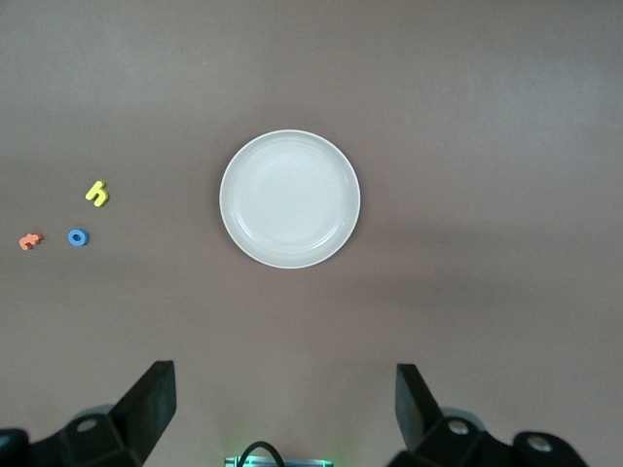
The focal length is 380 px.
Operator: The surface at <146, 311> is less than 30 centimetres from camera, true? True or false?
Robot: False
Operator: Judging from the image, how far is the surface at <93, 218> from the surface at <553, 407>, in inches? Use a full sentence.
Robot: As the crow flies, the surface at <93, 218> to the surface at <553, 407> is 32.4 inches.
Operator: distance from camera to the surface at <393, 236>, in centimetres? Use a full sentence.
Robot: From the viewpoint of this photo, the surface at <393, 236> is 57.6 centimetres away.
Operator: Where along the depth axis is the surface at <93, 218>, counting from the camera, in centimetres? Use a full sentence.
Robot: Relative to the camera, the surface at <93, 218> sits at a depth of 55.1 centimetres.
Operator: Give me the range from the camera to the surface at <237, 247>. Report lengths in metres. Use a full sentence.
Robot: The surface at <237, 247> is at a depth of 0.571 metres.
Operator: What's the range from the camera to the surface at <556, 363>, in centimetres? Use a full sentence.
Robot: From where the picture was taken, the surface at <556, 363> is about 63.8 centimetres away.
